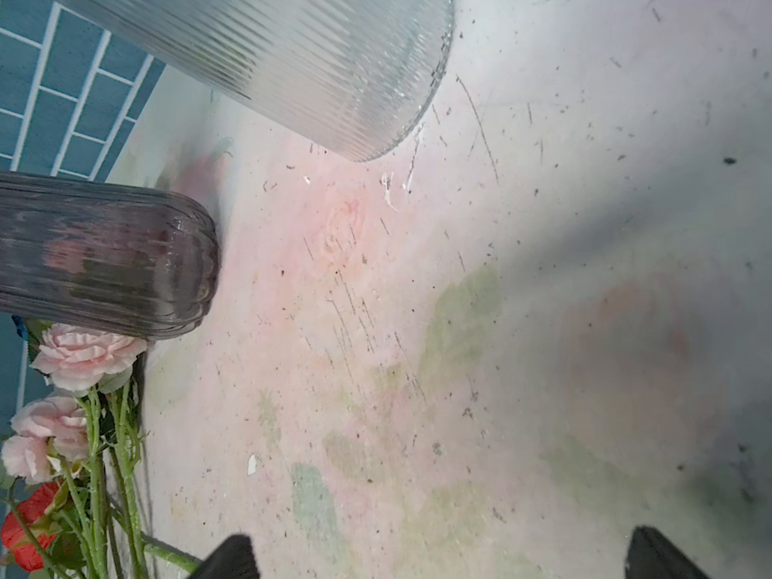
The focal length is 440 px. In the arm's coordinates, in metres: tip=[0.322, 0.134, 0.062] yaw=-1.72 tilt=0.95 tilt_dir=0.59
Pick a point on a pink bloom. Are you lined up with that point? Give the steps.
Pink bloom: pixel (50, 418)
Going straight down, the gripper lands at: (552, 502)
Error right in the picture ≈ -0.444 m
Error up in the picture ≈ 0.002 m
Picture right, in the arm's axes = (cos(yaw), sin(yaw)) = (cos(-1.72), sin(-1.72)) = (-0.149, -0.989)
Picture up, in the arm's axes = (-sin(yaw), cos(yaw)) = (0.989, -0.149)
Move = error right * picture right + error up * picture up = -0.444 * (-0.149, -0.989) + 0.002 * (0.989, -0.149) = (0.068, 0.439) m
New position = tip + move = (0.322, 0.134) + (0.068, 0.439) = (0.390, 0.573) m
Distance to move = sqrt(0.068^2 + 0.439^2) = 0.444 m
Lined up (within 0.02 m)? 0.444 >= 0.02, so no
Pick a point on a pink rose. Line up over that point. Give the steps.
Pink rose: pixel (80, 356)
Going straight down, the gripper lands at: (552, 502)
Error right in the picture ≈ -0.379 m
Error up in the picture ≈ 0.051 m
Picture right, in the arm's axes = (cos(yaw), sin(yaw)) = (cos(-1.72), sin(-1.72)) = (-0.149, -0.989)
Picture up, in the arm's axes = (-sin(yaw), cos(yaw)) = (0.989, -0.149)
Move = error right * picture right + error up * picture up = -0.379 * (-0.149, -0.989) + 0.051 * (0.989, -0.149) = (0.107, 0.367) m
New position = tip + move = (0.322, 0.134) + (0.107, 0.367) = (0.429, 0.501) m
Distance to move = sqrt(0.107^2 + 0.367^2) = 0.382 m
Lined up already (within 0.02 m)? 0.382 >= 0.02, so no
